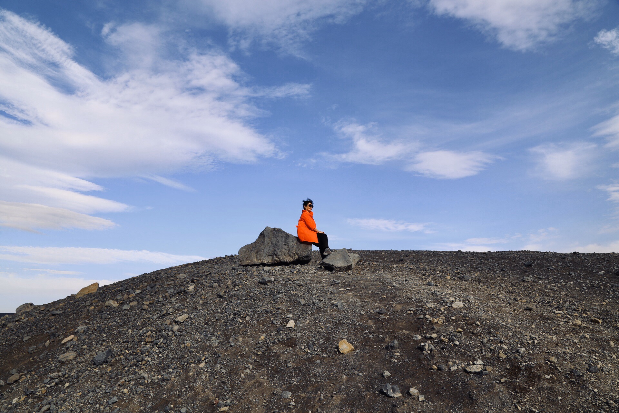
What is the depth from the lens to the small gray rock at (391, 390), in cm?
739.1
